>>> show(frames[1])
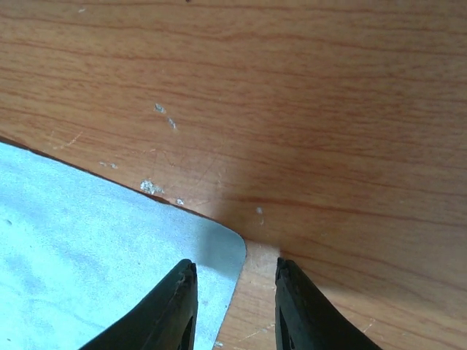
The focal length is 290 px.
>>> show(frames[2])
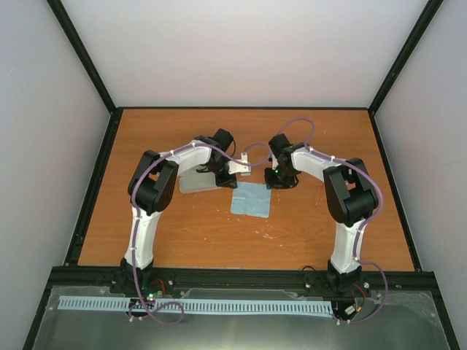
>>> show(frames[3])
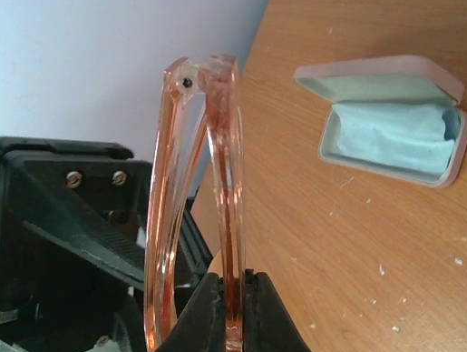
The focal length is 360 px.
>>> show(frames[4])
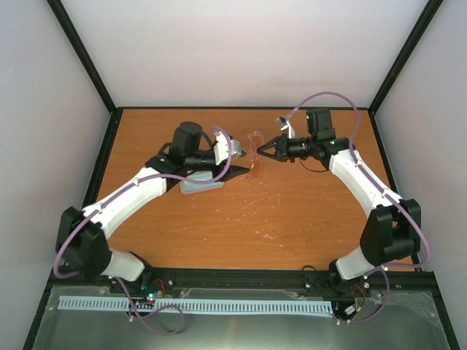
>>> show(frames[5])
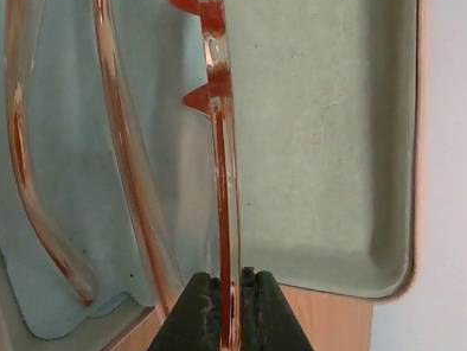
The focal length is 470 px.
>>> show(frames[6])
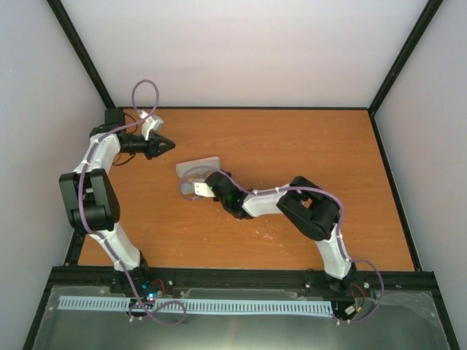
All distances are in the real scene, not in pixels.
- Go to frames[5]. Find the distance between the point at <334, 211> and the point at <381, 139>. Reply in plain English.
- It comes to 1 in.
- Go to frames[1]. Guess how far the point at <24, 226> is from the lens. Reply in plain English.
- About 5 in from the camera.
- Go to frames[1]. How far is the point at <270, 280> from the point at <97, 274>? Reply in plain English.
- It comes to 3 in.
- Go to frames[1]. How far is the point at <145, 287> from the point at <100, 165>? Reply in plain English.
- Close to 2 in.
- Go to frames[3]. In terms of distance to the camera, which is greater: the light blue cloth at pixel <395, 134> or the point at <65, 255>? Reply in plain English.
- That's the light blue cloth at pixel <395, 134>.
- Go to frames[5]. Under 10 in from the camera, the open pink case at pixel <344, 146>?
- yes
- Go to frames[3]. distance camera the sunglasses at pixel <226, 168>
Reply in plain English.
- Close to 4 in.
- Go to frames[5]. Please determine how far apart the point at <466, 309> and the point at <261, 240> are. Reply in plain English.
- I get 15 in.
